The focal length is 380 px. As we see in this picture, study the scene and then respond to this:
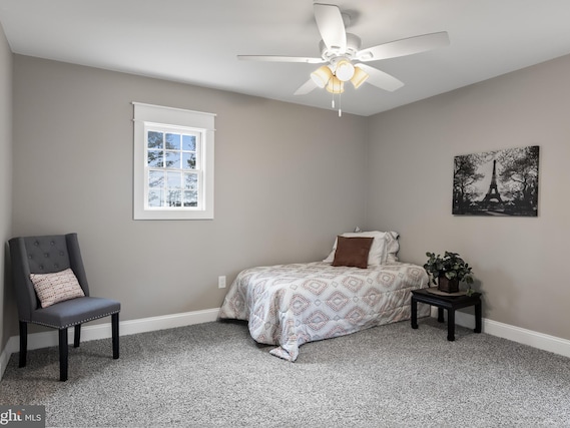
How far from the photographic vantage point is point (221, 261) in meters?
4.00

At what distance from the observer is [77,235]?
3.32m

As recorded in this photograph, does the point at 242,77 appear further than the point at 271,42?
Yes

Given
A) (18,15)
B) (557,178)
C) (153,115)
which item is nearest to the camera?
(18,15)

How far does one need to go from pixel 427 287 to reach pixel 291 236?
1.61 meters

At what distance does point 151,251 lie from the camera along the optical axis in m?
3.64

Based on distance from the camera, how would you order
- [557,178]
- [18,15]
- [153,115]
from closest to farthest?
[18,15]
[557,178]
[153,115]

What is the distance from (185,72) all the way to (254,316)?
7.48 feet

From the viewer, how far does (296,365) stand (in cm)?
282

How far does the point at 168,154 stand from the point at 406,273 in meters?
2.71

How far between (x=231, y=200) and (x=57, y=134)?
166cm

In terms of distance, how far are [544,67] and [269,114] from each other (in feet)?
8.58

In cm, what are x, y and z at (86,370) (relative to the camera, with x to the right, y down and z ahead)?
(-140, 110, 272)

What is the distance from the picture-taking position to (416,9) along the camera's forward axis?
2.33 meters

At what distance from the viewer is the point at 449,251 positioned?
395 cm

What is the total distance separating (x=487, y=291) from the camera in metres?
3.57

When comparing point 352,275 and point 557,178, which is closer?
point 557,178

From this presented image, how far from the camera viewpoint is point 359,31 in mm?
2638

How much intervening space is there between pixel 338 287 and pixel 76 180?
2478mm

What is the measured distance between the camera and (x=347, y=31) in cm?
265

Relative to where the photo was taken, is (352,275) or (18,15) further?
(352,275)

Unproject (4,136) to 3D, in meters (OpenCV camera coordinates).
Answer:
(-1.97, -0.54, 2.72)

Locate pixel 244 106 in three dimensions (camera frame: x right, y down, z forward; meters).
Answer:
(-0.43, -1.16, 4.11)
